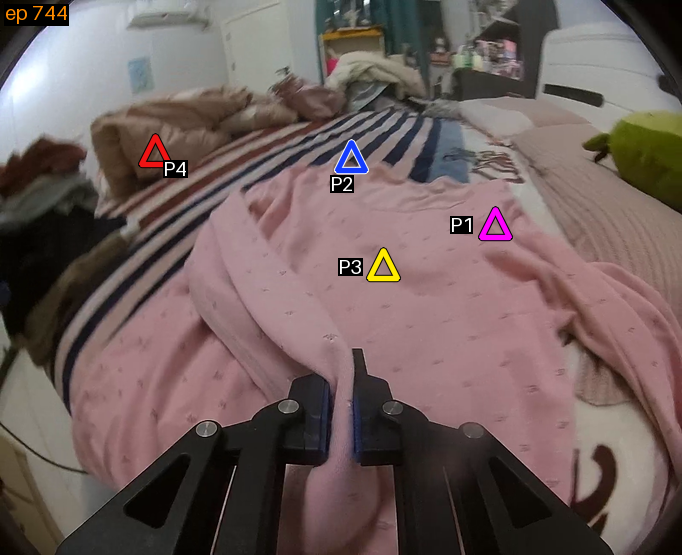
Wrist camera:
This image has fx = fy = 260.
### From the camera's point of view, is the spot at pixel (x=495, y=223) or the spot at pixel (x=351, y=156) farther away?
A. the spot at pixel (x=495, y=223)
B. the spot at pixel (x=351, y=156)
B. the spot at pixel (x=351, y=156)

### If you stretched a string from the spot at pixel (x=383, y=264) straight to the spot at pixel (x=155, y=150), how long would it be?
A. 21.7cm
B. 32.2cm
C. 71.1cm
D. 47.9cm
C. 71.1cm

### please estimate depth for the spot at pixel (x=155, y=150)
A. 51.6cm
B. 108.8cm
A. 51.6cm

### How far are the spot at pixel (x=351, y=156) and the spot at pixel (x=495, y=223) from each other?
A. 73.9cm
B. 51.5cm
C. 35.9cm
C. 35.9cm

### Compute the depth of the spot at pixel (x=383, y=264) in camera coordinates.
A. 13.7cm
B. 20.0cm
B. 20.0cm

